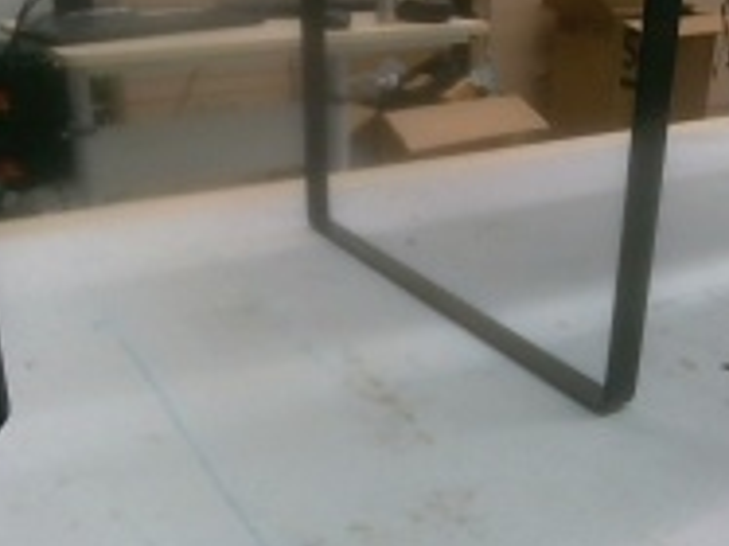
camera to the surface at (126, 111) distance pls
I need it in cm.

roughly 172.7 cm

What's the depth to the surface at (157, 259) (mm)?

roughly 369 mm

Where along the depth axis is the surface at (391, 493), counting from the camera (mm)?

roughly 222 mm

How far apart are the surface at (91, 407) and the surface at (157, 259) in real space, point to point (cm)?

roughly 12.1 cm

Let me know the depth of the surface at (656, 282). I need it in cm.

roughly 35.0 cm

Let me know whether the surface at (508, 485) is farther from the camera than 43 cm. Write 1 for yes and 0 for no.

0

